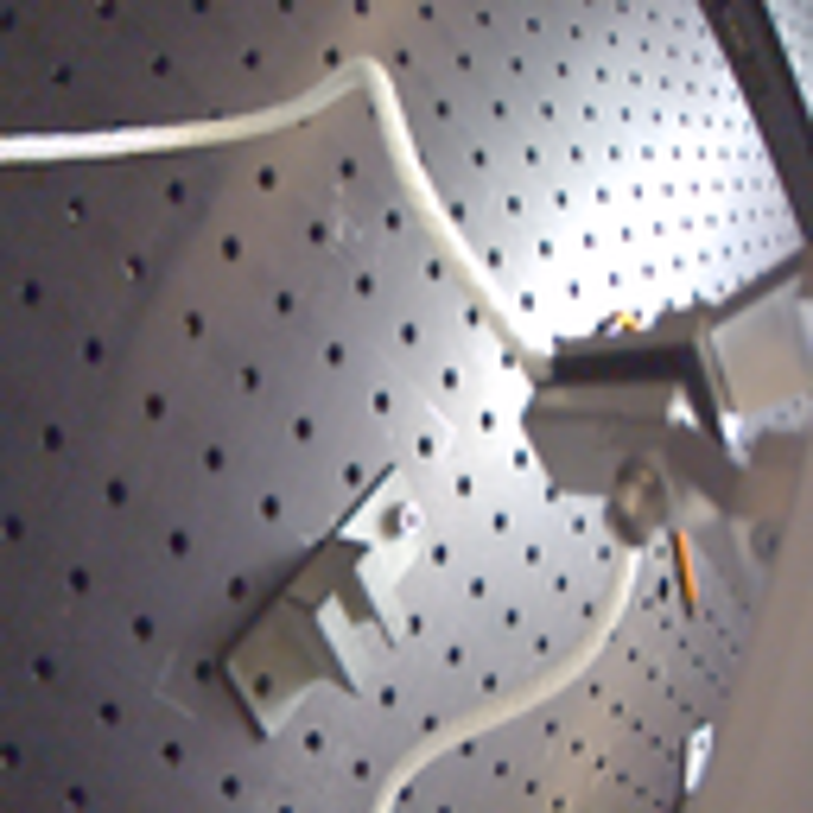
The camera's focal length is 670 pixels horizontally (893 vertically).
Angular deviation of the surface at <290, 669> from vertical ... 88°
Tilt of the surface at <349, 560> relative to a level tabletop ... 86°
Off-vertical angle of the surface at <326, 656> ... 3°
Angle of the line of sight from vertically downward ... 36°
